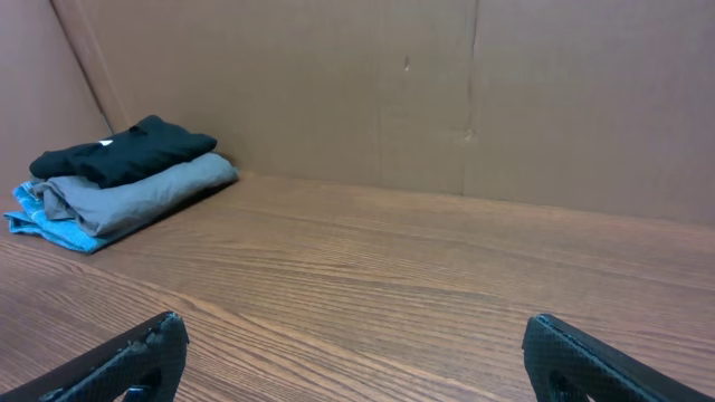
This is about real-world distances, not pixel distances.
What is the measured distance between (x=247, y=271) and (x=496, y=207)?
1.285 ft

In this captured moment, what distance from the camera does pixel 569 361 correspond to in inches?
2.99

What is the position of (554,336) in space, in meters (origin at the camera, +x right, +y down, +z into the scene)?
(0.045, 0.031, 0.082)

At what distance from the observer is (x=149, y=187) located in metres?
0.582

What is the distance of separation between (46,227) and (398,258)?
538mm

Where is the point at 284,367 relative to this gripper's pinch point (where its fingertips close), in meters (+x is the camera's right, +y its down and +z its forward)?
(-0.061, 0.114, 0.223)

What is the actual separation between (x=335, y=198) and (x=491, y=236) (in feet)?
0.898

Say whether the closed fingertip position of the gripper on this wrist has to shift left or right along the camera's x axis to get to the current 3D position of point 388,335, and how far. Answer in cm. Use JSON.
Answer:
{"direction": "right", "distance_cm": 3.3}

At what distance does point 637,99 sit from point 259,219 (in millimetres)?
560

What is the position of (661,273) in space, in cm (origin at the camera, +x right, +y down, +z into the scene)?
(34.7, 8.3, 40.4)

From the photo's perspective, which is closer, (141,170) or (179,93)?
(141,170)

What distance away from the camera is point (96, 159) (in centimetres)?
58.2

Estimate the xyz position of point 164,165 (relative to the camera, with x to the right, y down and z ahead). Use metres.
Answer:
(-0.337, -0.060, 0.642)

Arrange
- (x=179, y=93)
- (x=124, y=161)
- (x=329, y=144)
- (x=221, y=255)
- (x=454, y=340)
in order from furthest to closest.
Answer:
(x=179, y=93), (x=329, y=144), (x=124, y=161), (x=221, y=255), (x=454, y=340)

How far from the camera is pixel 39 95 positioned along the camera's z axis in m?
0.833

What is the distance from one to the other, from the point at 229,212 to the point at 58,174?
10.80 inches

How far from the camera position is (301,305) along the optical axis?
393 mm

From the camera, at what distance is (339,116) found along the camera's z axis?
2.147ft

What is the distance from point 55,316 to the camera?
396mm

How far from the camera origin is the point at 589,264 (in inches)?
16.83

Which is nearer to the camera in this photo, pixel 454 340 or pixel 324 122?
pixel 454 340

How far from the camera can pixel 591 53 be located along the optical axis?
1.535 feet

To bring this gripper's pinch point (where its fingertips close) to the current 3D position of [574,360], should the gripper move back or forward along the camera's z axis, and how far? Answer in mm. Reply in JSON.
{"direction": "back", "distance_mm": 21}

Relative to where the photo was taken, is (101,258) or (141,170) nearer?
(101,258)

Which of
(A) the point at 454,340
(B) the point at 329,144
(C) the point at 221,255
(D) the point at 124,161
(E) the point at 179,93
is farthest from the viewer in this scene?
(E) the point at 179,93

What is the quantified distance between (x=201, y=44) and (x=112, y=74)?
0.308 metres

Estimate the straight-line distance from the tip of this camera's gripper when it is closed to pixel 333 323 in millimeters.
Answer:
286
